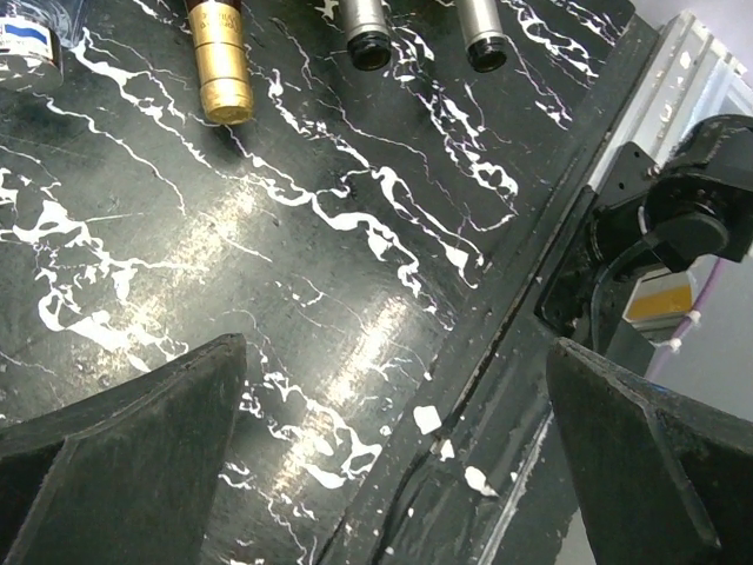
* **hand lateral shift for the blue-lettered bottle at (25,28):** 17.7 cm left
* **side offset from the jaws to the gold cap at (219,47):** 10.3 cm left
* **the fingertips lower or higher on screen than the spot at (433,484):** higher
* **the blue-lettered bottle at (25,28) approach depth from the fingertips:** 16.5 cm
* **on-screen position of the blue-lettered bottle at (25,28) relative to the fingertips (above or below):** above
